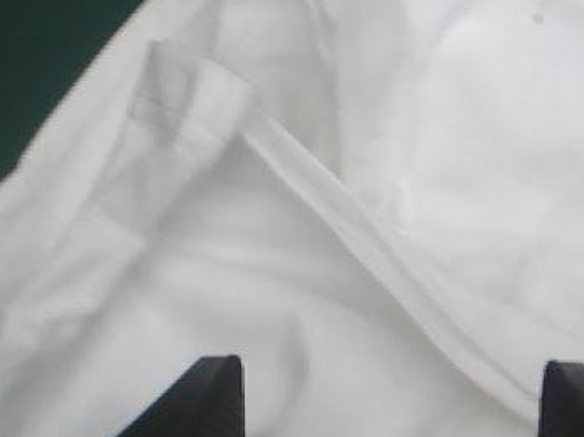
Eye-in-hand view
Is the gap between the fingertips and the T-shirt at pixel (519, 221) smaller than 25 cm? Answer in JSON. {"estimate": true}
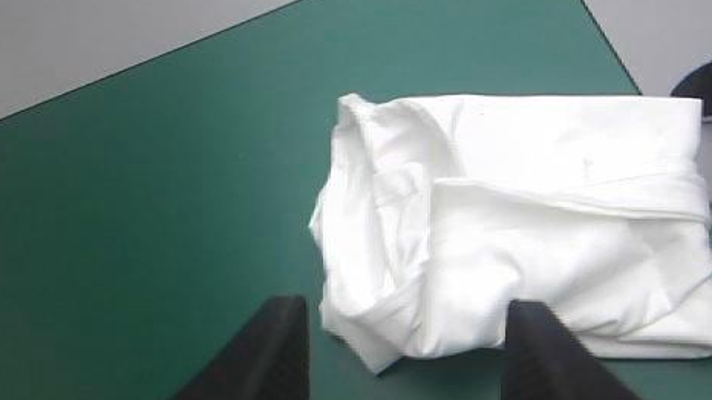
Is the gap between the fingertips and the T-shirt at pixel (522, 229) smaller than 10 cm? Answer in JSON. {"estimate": false}
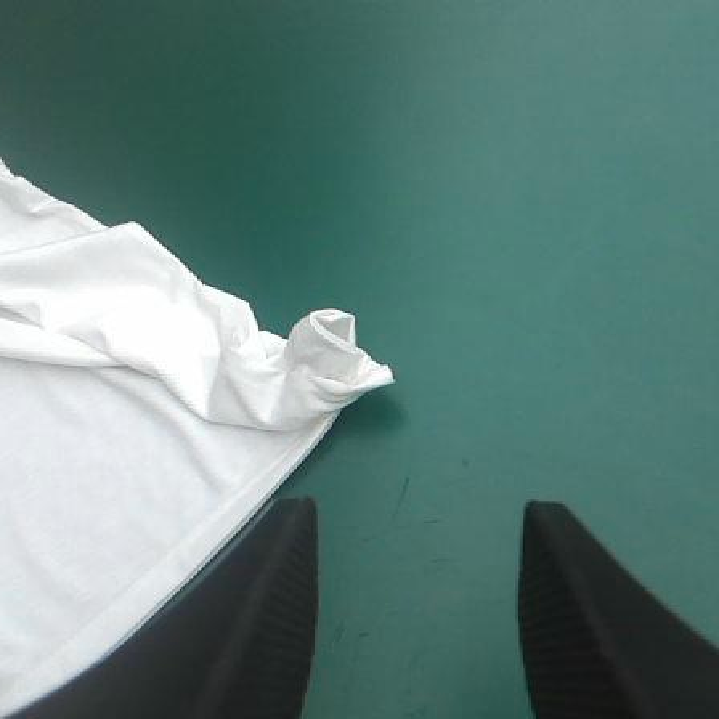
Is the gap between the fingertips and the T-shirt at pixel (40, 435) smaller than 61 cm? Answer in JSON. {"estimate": true}
